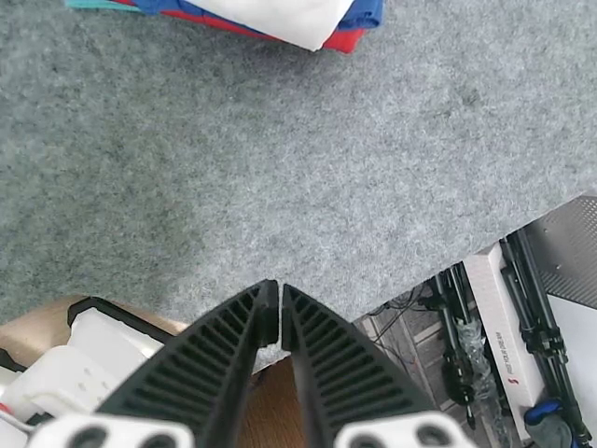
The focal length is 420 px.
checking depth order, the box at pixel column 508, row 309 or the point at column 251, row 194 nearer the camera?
the point at column 251, row 194
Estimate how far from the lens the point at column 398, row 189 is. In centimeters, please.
About 27.2 cm from the camera.
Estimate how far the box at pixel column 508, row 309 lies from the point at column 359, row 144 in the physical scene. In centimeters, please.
~97.6 cm
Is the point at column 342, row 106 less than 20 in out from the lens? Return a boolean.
true
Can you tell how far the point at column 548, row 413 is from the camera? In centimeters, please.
Maybe 113.7 cm.
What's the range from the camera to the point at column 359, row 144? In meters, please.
0.258 m or so.
